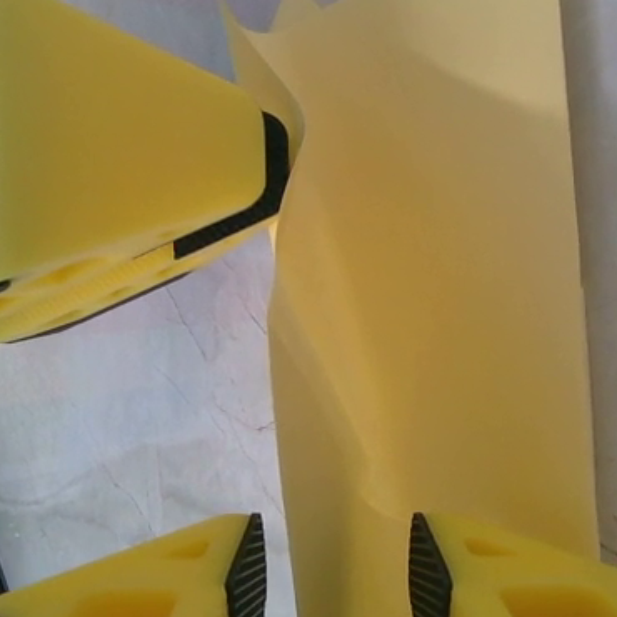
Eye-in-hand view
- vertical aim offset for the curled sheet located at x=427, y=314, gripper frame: up by 2.2 centimeters
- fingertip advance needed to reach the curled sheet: 3.0 centimeters
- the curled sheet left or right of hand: right
